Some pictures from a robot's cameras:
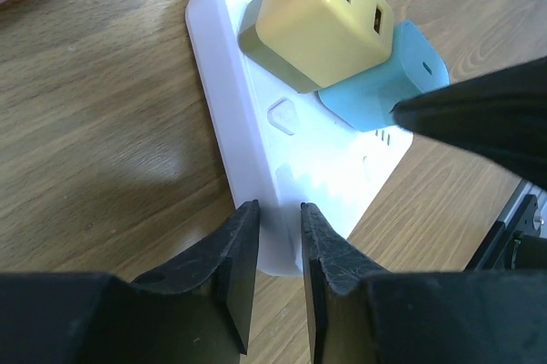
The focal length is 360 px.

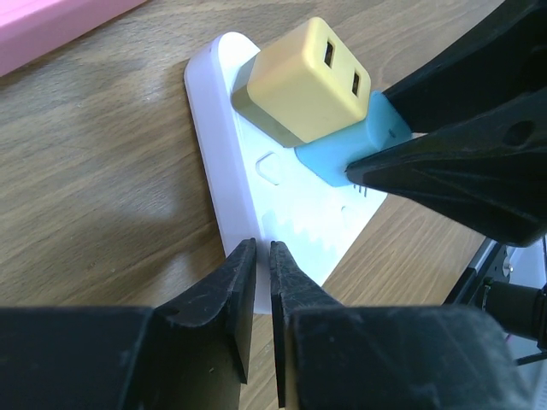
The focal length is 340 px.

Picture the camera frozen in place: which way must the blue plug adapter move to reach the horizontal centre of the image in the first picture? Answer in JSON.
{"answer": "left"}
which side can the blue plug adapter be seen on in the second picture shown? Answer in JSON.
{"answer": "right"}
